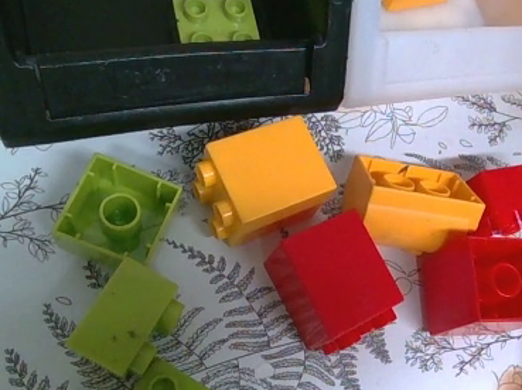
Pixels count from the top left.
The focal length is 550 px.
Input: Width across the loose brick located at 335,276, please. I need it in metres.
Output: Around 0.04 m
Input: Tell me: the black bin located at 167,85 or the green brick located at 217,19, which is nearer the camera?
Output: The black bin
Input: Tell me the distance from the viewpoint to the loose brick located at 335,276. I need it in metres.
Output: Around 0.19 m
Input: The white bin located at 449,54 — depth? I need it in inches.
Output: Around 9 in
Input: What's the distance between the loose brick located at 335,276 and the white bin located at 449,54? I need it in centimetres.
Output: Around 11 cm
